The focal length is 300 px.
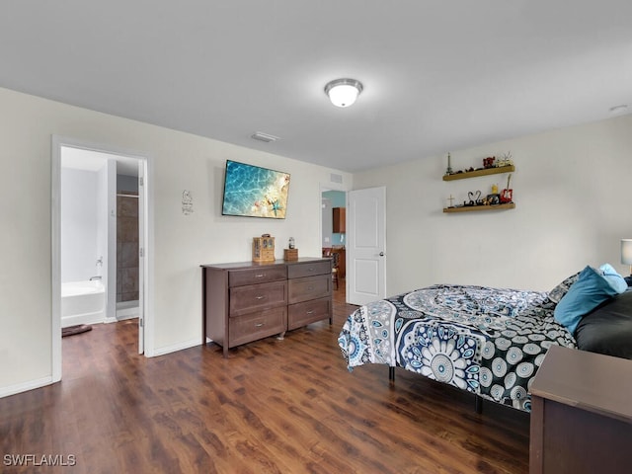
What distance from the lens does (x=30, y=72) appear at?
6.90ft

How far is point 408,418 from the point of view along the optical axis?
79.6 inches

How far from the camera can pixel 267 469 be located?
1.57m

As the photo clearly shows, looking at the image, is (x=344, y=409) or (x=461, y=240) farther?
(x=461, y=240)

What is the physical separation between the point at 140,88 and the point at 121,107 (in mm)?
480

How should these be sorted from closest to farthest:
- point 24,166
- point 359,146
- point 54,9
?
1. point 54,9
2. point 24,166
3. point 359,146

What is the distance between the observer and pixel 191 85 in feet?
7.56

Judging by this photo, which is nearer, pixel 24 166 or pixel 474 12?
pixel 474 12

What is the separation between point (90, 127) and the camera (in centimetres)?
272

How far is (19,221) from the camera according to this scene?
2389 millimetres

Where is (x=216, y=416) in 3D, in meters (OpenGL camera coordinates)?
(-0.67, -1.22, -2.04)

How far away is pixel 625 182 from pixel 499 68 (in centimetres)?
209

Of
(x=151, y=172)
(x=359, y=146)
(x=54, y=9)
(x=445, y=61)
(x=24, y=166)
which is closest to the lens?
(x=54, y=9)

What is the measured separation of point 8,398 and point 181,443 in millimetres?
1612

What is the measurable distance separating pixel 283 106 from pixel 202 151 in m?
1.30

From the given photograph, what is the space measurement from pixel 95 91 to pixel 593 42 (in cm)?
346

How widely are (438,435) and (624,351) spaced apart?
1.08 metres

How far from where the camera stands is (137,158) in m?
3.05

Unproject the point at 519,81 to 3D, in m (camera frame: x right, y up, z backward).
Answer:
(1.53, 1.17, -2.27)

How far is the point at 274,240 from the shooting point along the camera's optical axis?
4086 millimetres

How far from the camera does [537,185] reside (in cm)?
349

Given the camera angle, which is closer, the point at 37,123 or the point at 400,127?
the point at 37,123

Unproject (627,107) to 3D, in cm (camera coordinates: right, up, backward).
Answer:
(283, 118, -274)
